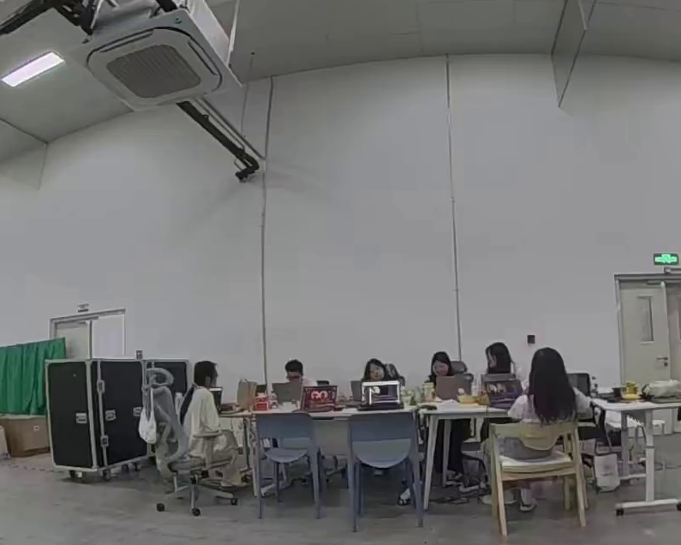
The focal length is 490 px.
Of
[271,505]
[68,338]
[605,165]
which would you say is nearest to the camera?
[271,505]

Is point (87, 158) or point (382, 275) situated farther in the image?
point (87, 158)

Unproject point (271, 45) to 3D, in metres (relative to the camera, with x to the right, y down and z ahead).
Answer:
(-1.103, -3.199, 6.565)

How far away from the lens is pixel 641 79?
19.344ft

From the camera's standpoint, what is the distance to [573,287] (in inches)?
220.97

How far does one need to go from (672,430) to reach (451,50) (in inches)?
242.99

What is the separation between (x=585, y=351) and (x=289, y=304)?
12.703 ft

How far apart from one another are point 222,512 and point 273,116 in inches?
215.96

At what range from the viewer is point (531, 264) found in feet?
19.041

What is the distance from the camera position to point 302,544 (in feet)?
9.062

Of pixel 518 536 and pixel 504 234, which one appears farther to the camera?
pixel 504 234

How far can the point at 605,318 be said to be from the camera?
5.434 metres

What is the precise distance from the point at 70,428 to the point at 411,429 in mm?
3860

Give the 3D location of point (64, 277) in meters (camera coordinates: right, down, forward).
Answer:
(-4.746, -0.096, 7.693)

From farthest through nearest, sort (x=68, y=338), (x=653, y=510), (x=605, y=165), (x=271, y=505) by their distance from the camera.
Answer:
1. (x=68, y=338)
2. (x=605, y=165)
3. (x=271, y=505)
4. (x=653, y=510)

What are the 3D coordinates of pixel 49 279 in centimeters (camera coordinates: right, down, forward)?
(-514.5, -7.6, 779.5)

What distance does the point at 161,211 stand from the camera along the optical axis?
7.344m

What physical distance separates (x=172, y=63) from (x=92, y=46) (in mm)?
636

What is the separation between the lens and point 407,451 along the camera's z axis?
3054 millimetres

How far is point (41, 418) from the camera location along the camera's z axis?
678.2cm

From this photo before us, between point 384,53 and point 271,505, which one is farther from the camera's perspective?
point 384,53

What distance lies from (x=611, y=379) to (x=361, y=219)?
12.603 ft

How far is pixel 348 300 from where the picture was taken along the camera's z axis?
6.307 meters
